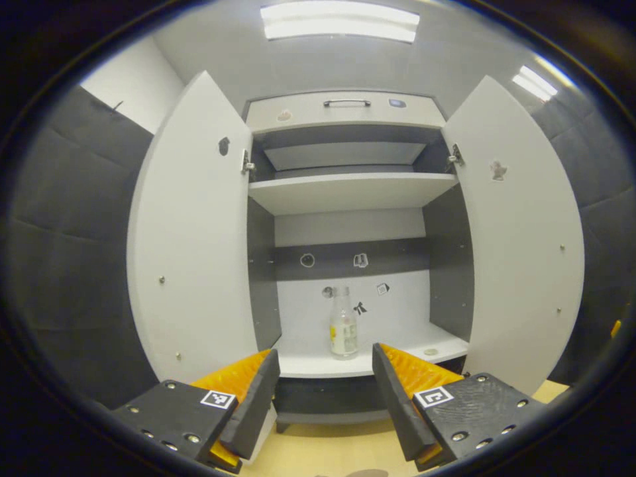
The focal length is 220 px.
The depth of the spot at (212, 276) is 276 mm.
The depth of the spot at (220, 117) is 287 mm.
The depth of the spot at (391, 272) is 663 mm.
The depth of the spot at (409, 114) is 438 mm.
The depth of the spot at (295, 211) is 680 mm.
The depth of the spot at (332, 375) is 365 mm.
